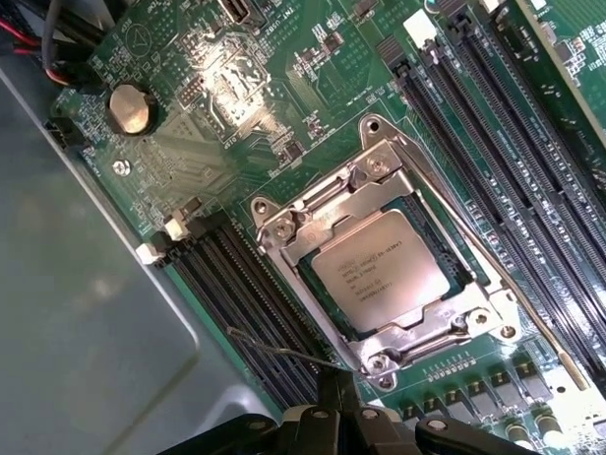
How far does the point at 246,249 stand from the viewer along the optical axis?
171 millimetres

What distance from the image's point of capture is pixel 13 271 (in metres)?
0.138

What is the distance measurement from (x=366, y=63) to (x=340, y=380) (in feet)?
0.368

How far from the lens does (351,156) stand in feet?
0.493

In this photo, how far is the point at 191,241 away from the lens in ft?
0.539

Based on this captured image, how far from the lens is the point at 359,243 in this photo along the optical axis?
15.0 cm

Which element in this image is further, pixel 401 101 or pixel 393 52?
pixel 401 101

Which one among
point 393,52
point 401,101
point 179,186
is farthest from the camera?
point 179,186

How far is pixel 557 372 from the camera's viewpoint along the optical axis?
15.0cm

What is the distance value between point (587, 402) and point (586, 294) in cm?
4.8

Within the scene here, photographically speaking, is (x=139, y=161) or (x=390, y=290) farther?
(x=139, y=161)

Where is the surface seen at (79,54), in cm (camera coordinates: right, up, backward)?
(-9.9, 7.6, -17.1)

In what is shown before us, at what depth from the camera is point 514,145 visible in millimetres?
131

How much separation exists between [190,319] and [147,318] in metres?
0.023

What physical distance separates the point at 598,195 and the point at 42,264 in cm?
20.0

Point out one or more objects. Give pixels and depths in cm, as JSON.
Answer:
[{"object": "coin battery", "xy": [129, 107], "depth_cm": 16.6}, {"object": "green motherboard", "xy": [237, 81], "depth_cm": 15.5}, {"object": "shiny metal retention bracket", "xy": [317, 214], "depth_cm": 15.4}, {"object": "cpu", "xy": [382, 267], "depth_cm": 15.0}]

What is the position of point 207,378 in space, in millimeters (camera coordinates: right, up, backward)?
(-45, -71, -181)

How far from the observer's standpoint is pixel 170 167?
175 mm
